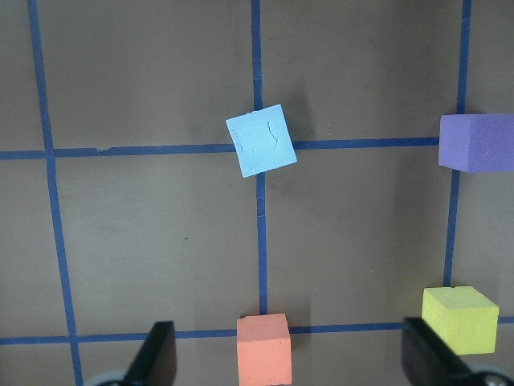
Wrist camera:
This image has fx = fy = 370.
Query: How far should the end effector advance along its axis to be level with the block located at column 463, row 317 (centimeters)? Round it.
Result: Approximately 25 cm.
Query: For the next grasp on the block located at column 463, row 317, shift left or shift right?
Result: Should be right.
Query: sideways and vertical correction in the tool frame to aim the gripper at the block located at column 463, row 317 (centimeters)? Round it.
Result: Move the gripper 22 cm to the right and 11 cm down.
